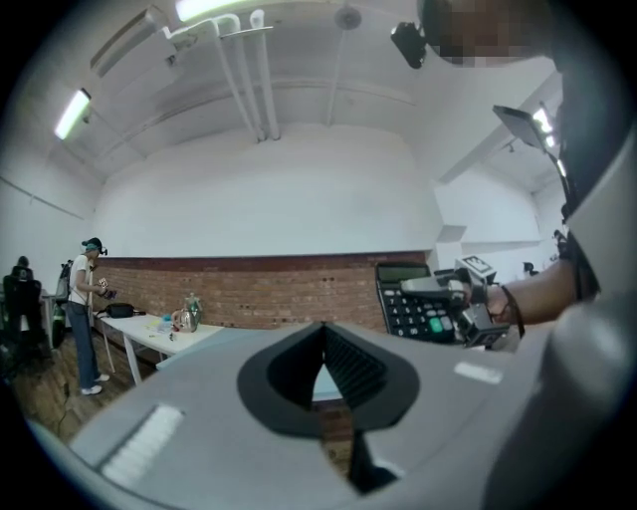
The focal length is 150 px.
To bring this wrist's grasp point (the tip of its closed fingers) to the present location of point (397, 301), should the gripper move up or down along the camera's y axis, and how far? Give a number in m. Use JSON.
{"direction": "down", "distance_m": 0.027}

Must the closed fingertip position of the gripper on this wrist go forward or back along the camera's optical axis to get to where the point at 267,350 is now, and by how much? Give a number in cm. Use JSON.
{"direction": "back", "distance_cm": 4.3}

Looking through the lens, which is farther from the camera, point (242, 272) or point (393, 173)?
point (393, 173)

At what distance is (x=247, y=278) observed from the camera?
4.283ft

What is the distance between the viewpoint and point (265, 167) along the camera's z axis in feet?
4.505

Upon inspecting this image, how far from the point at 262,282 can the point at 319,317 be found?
610mm

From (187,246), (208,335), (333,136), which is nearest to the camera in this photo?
(208,335)

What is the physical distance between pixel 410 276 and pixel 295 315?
1.211m

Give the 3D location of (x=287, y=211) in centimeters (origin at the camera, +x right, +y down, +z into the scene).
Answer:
(-30.0, -35.7, 130.0)

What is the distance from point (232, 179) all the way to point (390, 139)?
1964 millimetres

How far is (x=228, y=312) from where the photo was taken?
123.3 centimetres

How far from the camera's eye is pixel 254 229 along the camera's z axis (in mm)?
1251

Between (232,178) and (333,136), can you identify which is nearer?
(232,178)

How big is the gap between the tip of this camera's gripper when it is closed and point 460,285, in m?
0.231

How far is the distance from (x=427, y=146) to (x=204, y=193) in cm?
249.5

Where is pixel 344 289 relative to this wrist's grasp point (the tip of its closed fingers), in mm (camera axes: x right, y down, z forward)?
(211, 293, 1243)

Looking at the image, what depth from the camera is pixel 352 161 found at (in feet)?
4.794

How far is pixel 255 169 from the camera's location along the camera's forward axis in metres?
1.362

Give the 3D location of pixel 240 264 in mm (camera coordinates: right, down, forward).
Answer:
(-759, 120, 1323)

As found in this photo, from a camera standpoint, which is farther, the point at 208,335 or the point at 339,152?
the point at 339,152

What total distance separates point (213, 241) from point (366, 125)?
7.343 ft

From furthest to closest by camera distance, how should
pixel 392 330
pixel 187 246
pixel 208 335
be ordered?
pixel 187 246 > pixel 208 335 > pixel 392 330

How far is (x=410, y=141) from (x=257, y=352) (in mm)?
2433

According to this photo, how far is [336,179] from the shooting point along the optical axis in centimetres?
140.0

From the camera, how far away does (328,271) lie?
54.06 inches

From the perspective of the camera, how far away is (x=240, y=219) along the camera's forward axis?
1.258 m

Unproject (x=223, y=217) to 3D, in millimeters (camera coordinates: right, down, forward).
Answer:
(-909, -318, 1250)
